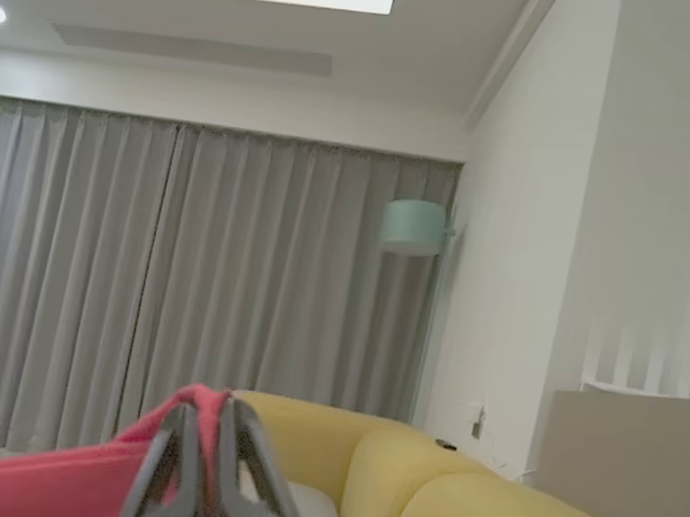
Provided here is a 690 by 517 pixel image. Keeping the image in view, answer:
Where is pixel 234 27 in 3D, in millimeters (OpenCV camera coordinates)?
(-541, -1098, 3289)

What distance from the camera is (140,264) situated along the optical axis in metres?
3.595

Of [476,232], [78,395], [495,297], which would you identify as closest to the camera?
[495,297]

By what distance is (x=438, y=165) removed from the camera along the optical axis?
379.6 cm

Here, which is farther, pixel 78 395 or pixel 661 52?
pixel 78 395

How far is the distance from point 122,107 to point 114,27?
434 mm

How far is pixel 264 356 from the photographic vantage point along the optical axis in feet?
11.611

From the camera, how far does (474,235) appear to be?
9.835 ft

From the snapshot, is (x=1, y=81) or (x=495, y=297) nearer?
(x=495, y=297)

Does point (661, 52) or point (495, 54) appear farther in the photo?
point (495, 54)

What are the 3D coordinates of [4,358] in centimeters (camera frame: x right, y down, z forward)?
(-194.7, 54.5, 344.1)

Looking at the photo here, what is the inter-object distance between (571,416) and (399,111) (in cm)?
253.2

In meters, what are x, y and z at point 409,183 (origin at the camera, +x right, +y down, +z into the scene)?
(0.327, -0.385, 3.769)

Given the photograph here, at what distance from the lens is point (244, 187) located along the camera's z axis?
12.170 ft

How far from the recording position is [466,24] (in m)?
3.029

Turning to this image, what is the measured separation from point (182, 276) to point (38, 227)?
907mm

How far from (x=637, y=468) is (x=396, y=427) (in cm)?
130.2

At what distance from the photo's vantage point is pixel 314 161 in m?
3.761

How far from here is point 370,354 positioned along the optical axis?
11.746 feet

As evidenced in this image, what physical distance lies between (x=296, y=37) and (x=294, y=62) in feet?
0.733

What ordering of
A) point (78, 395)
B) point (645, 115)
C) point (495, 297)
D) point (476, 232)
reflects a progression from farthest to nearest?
point (78, 395)
point (476, 232)
point (495, 297)
point (645, 115)

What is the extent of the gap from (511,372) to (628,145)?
64.1 centimetres

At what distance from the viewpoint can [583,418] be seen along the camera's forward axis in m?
1.420
